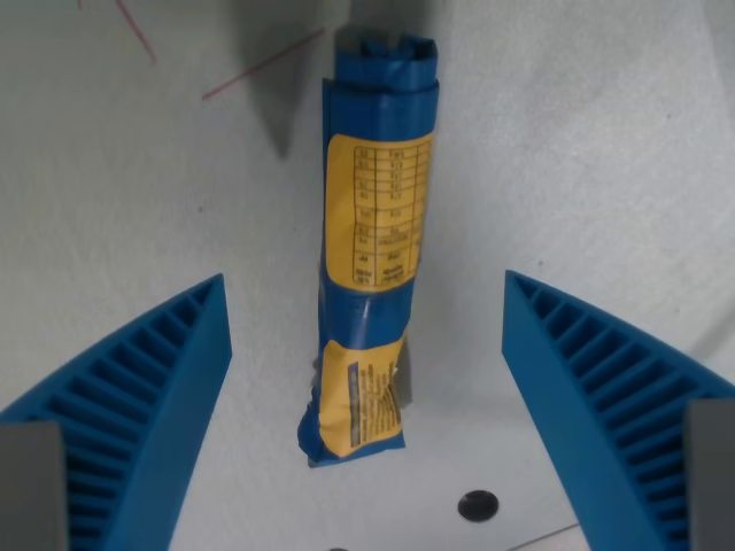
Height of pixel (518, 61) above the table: 0mm
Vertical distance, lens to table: 234mm
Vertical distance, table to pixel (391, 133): 34mm
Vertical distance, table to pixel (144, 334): 126mm
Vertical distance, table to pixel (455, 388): 0mm
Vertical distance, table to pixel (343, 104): 27mm
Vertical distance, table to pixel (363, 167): 32mm
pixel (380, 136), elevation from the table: 34mm
